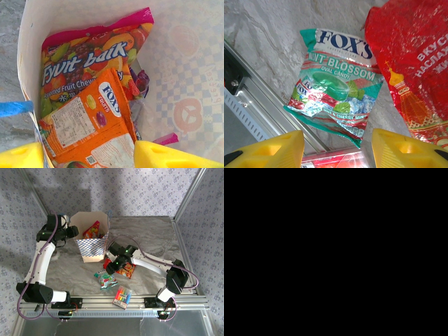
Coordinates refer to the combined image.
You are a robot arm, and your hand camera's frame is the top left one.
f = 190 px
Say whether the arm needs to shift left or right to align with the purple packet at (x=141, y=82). right
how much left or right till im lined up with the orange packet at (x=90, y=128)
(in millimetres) 4 millimeters to the right
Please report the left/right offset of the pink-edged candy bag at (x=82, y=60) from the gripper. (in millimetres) 7 millimeters to the left
